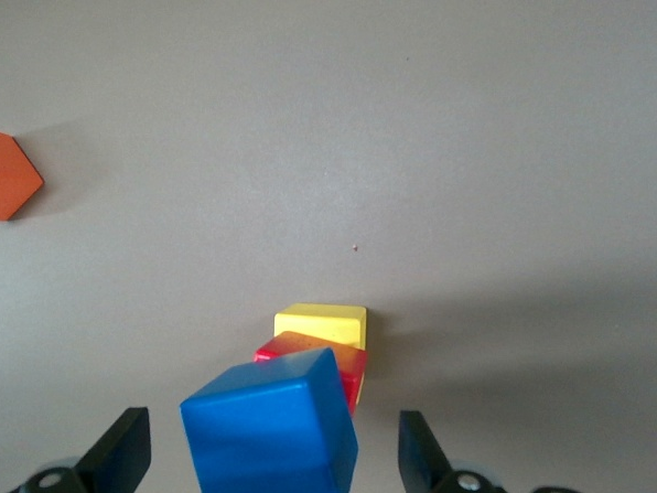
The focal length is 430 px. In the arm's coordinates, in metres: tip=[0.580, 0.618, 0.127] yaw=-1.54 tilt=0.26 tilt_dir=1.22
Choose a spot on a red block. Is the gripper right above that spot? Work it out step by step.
Red block: pixel (352, 373)
Going straight down, the gripper lands at: (278, 421)
Error right in the image ≈ 0.022 m
Error up in the image ≈ 0.008 m
Image right, in the arm's axes = (cos(yaw), sin(yaw)) = (cos(-1.54), sin(-1.54)) = (0.031, -1.000)
Image up, in the arm's axes = (-sin(yaw), cos(yaw)) = (1.000, 0.031)
Move = error right × image right + error up × image up = 0.022 × (0.031, -1.000) + 0.008 × (1.000, 0.031) = (0.009, -0.022) m
Goal = tip + move = (0.580, 0.618) + (0.009, -0.022) = (0.589, 0.596) m
Length of the move = √(0.009² + (-0.022)²) = 0.024 m
Lined up (within 0.02 m)? 0.024 ≥ 0.02, so no
